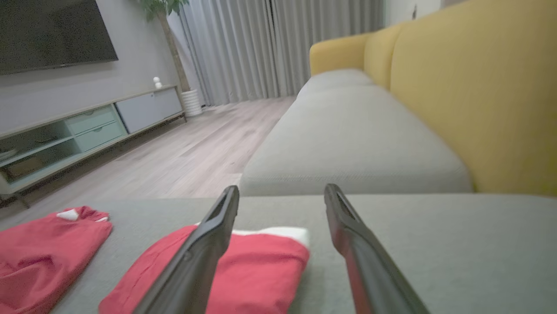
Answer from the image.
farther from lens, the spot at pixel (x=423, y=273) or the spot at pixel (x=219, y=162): the spot at pixel (x=219, y=162)
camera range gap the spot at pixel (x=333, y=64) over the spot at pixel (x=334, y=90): 1.10m
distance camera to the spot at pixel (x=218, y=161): 1.55m
